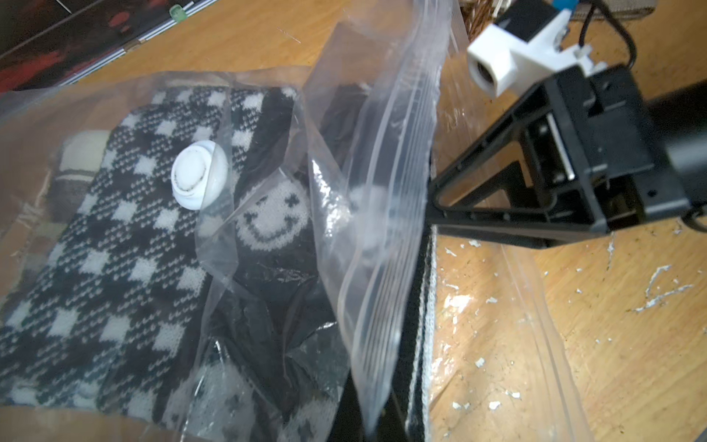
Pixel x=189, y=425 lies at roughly 171 mm from the camera.
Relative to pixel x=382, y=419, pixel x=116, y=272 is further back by 132 mm.
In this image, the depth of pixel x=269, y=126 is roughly 233 mm.
